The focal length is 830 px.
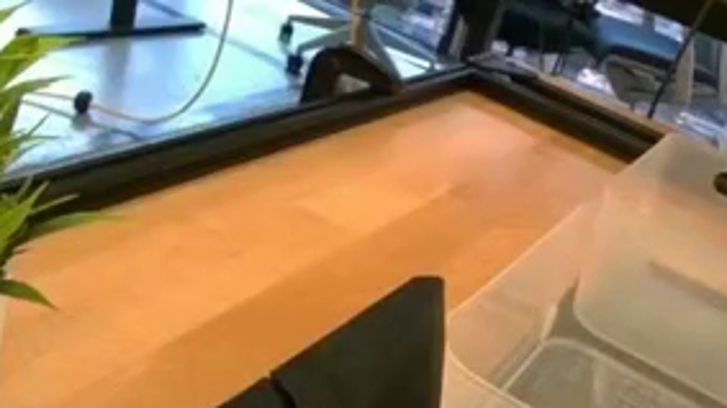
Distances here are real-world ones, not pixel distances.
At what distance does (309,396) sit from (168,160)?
0.451 meters

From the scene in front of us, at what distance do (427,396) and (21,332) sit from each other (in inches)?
12.28

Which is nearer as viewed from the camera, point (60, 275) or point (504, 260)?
point (60, 275)

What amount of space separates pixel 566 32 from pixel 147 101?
132.2cm

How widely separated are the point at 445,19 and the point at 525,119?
1.895 meters

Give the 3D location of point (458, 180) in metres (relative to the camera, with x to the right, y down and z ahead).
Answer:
(0.074, -0.018, 0.628)

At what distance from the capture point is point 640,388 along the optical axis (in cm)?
43.3

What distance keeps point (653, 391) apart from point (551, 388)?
0.215 feet

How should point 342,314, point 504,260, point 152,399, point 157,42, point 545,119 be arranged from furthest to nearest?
point 157,42
point 545,119
point 504,260
point 342,314
point 152,399

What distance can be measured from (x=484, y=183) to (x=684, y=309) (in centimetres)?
20.4

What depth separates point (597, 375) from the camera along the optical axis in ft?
1.430

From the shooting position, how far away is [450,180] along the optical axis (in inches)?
24.63

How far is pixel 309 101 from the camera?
2.276 ft

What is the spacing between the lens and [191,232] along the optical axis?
469 mm

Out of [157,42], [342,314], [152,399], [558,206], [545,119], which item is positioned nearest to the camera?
[152,399]

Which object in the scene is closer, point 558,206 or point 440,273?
point 440,273

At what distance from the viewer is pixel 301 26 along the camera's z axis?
3578 millimetres

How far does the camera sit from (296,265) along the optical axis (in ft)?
1.531

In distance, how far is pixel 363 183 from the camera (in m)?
0.580

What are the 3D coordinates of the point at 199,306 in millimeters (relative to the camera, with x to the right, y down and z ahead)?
(-75, 48, 412)

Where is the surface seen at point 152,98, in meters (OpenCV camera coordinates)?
(-0.646, -0.335, 2.739)

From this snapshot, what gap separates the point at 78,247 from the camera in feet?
1.416

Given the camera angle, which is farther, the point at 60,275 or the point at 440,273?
the point at 440,273
